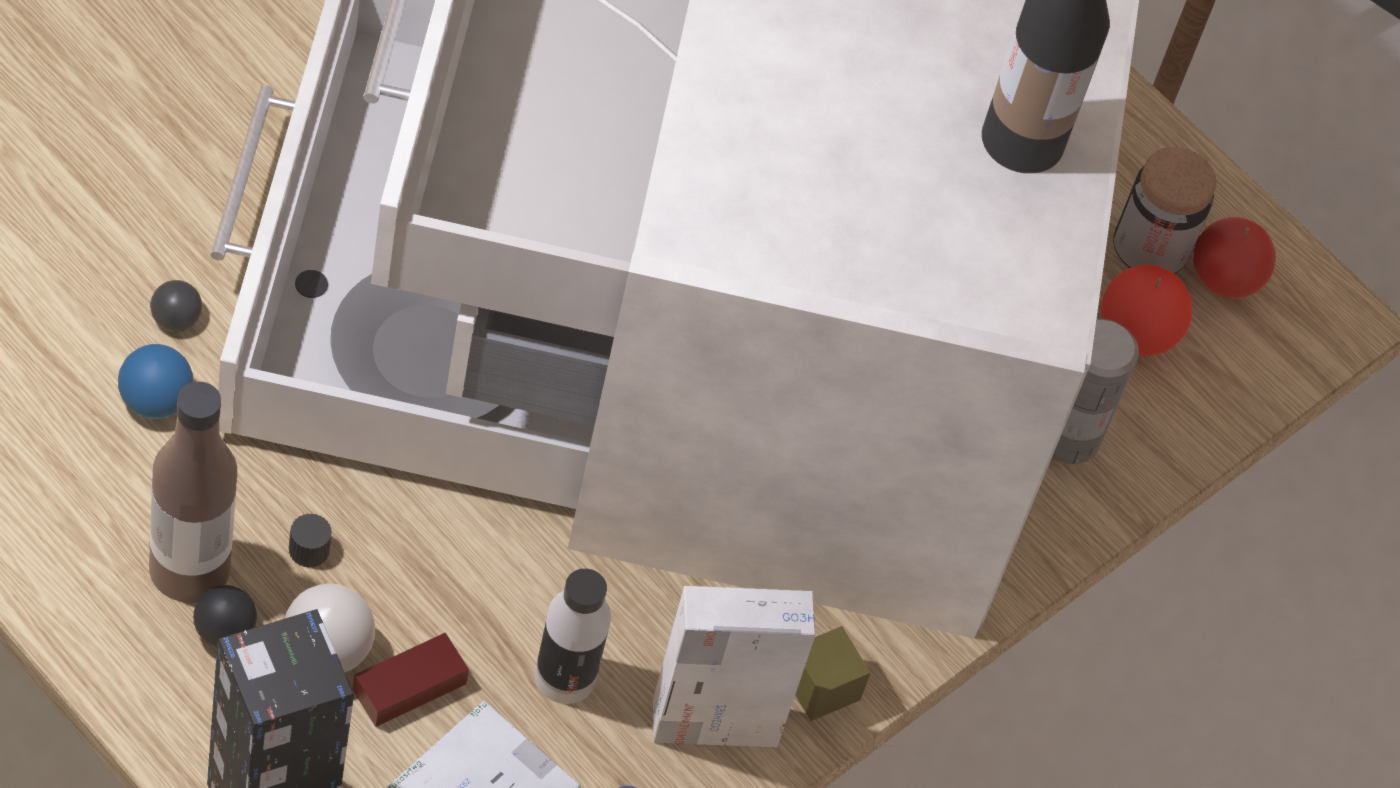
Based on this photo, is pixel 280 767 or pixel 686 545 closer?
pixel 280 767

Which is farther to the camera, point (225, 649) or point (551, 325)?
point (551, 325)

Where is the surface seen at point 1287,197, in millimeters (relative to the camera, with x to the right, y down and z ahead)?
(636, -213, 4105)

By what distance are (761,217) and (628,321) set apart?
0.380ft

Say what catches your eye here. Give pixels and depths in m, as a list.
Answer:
- block (410, 679): 2.760 m
- coin (311, 283): 2.938 m

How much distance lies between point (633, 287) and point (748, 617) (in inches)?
10.08

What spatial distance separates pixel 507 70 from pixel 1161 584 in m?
1.27

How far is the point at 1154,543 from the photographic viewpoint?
383.8 cm

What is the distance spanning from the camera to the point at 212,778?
2.69 meters

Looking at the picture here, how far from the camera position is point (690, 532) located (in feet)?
9.24

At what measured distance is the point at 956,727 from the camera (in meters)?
3.69

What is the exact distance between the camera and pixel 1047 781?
144.57 inches

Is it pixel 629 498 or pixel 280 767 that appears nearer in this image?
pixel 280 767

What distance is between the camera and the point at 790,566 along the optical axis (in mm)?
2834

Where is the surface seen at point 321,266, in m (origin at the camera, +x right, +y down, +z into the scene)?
(-0.294, -0.099, 2.951)

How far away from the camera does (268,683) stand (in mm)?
2526

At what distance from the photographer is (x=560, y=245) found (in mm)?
2705

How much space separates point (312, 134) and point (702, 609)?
1.748 feet
